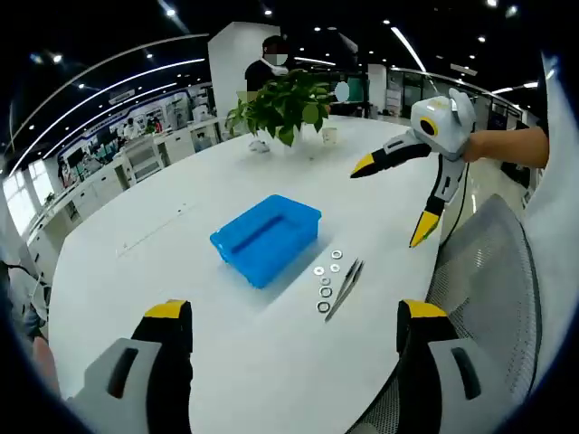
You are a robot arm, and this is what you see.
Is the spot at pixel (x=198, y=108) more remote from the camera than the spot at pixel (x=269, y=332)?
yes
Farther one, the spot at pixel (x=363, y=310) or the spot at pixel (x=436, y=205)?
Looks like the spot at pixel (x=363, y=310).
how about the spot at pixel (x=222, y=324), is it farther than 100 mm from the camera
yes
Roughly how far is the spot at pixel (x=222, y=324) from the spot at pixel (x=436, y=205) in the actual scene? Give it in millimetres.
It comes to 327 mm.
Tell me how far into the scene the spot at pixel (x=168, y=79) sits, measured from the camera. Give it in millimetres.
Approximately 3451 mm.
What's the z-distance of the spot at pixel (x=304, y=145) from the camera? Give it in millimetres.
About 845 mm from the camera.
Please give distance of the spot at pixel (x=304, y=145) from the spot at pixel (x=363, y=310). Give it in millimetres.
Roughly 773 mm.
